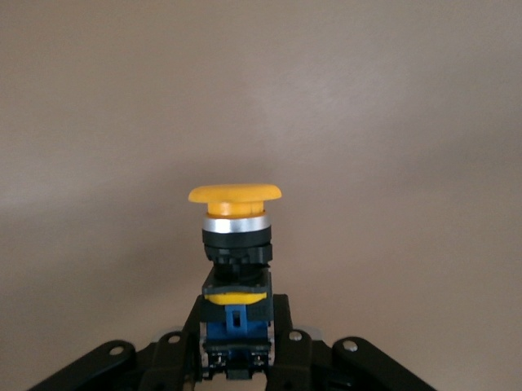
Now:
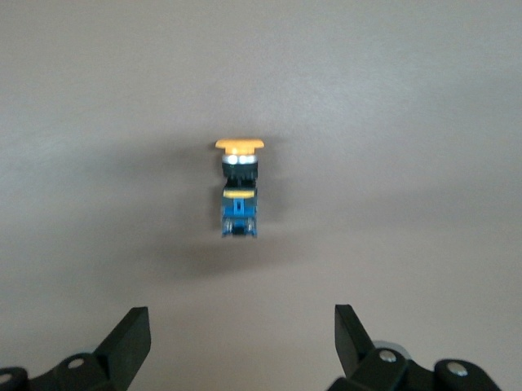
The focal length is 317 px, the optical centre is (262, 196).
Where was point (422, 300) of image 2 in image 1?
[469, 212]
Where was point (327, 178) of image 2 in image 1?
[381, 127]
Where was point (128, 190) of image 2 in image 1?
[234, 160]
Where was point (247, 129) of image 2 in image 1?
[317, 100]
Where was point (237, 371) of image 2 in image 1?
[333, 294]
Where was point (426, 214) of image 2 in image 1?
[460, 143]
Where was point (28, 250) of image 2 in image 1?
[163, 220]
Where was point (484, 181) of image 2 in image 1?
[500, 110]
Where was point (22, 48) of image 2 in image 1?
[149, 68]
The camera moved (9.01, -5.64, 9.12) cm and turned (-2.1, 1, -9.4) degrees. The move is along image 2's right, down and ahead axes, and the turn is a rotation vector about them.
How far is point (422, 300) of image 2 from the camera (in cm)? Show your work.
Match in image 1: (469, 212)
Lens distortion: small
Without the rotation = (469, 212) rotated by (2.1, -1, 9.4) degrees = (456, 233)
Shift in y = 233 − 300 = -67 px
Pixels from centre = 233 − 196 = 37 px
Depth = (focal length × move down − pixels from centre × move ahead) / shift = (317 × (-5.64) − 37 × 9.12) / (-67) = (-1787.88 − 337.44) / (-67) = -2125.32 / (-67) = 31.7 cm
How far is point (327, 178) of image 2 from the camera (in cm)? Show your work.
Match in image 1: (381, 127)
Lens distortion: small
Without the rotation = (381, 127) rotated by (2.1, -1, 9.4) degrees = (386, 135)
Shift in x = 386 − 327 = 59 px
Pixels from centre = 386 − 262 = 124 px
Depth = (focal length × move right − pixels from centre × move ahead) / shift = (317 × 9.01 − 124 × 9.12) / 59 = (2856.17 − 1130.88) / 59 = 1725.29 / 59 = 29.2 cm
